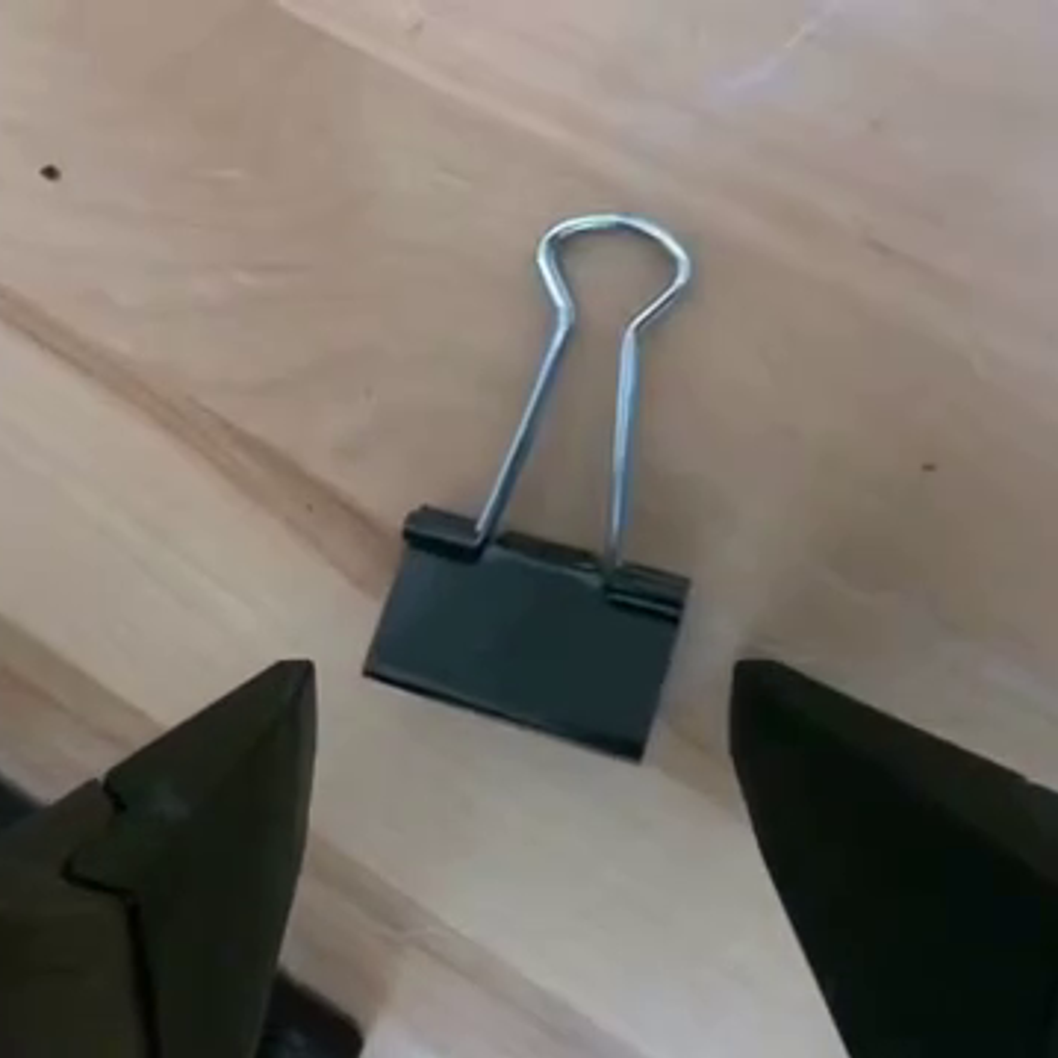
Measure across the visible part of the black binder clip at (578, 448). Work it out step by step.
Real span ≈ 5.5 cm
Endpoints: (501, 719), (644, 223)
Span in the image = sqrt((644 - 501)^2 + (719 - 223)^2) = 516 px
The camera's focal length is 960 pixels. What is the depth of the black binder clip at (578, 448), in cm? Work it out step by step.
Depth = focal length * real span / span in the image = 960 * 5.5 / 516 = 10.2 cm
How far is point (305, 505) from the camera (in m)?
0.113
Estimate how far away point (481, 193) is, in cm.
10.0
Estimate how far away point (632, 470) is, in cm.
10.1
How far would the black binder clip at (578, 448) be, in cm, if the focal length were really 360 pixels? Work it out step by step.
Depth = focal length * real span / span in the image = 360 * 5.5 / 516 = 3.8 cm
